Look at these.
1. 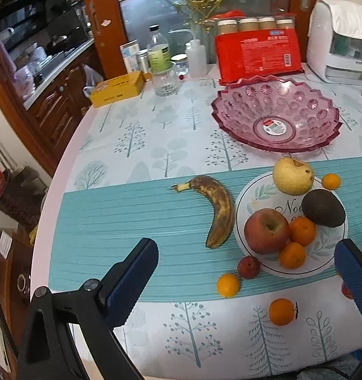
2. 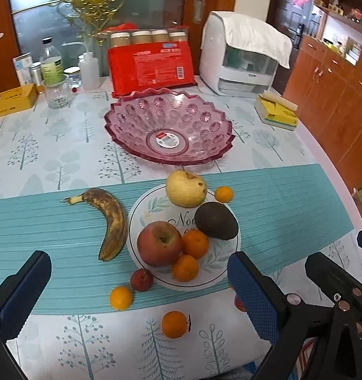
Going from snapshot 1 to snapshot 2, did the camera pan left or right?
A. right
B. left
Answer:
A. right
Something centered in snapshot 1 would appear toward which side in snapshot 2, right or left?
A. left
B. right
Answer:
A. left
